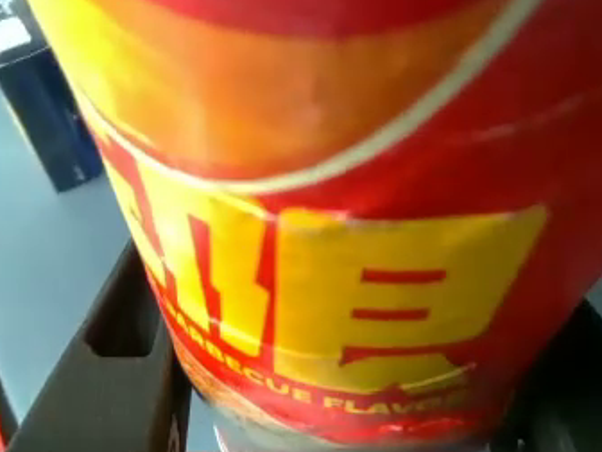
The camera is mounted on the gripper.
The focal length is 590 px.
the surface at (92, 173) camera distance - 38 centimetres.
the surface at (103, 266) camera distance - 37 centimetres.
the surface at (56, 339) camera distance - 34 centimetres.
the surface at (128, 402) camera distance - 8 centimetres.
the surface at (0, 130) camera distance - 46 centimetres.
